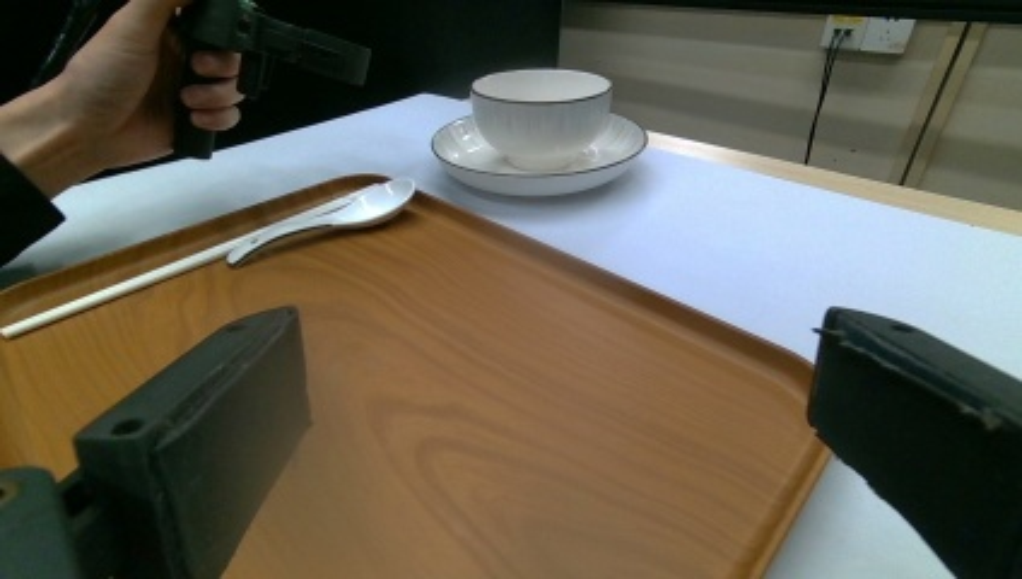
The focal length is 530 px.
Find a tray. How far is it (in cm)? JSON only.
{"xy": [562, 433], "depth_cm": 21.8}
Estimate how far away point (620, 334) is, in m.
0.27
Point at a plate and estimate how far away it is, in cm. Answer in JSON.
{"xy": [478, 155], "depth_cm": 46.7}
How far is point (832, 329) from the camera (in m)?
0.08
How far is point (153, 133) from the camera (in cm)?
34.5
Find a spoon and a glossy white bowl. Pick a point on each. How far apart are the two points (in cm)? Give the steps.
Spoon: pixel (384, 199), depth ≈ 37.5 cm
Glossy white bowl: pixel (541, 107), depth ≈ 37.8 cm
Difference in the image plane ≈ 13.1 cm
Depth difference = 37.8 - 37.5 = 0.3 cm
Distance = sqrt(difference in the image plane^2 + depth difference^2) = sqrt(13.1^2 + 0.3^2) = 13.1 cm
